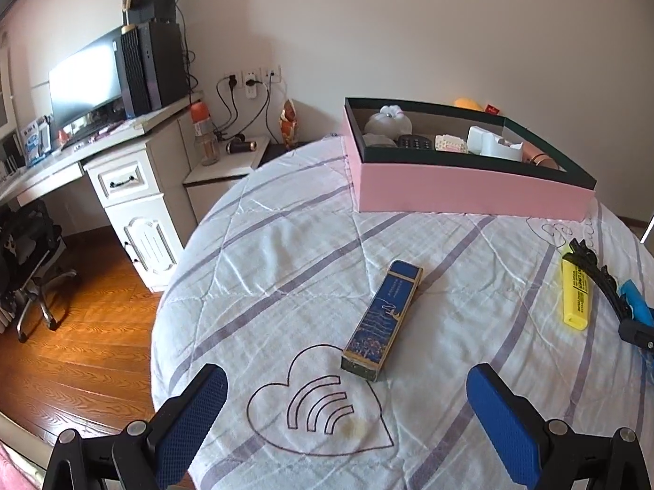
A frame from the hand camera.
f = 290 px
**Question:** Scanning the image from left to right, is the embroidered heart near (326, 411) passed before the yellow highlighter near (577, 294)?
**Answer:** yes

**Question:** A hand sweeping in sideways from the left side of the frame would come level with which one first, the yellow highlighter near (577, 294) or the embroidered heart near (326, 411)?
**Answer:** the embroidered heart

